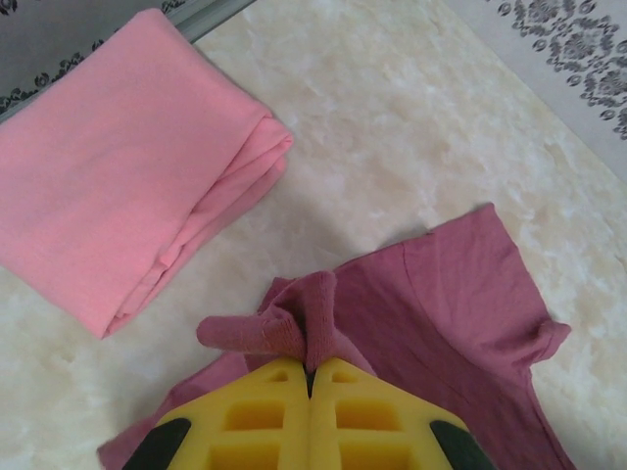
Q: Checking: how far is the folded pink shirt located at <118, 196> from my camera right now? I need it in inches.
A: Depth: 10 in.
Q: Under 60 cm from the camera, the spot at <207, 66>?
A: Yes.
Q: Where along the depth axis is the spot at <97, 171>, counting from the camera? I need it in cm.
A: Its depth is about 25 cm.
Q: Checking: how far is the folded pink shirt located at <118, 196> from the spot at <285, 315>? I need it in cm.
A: Straight line: 20 cm.
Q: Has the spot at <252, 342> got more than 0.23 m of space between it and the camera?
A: No.
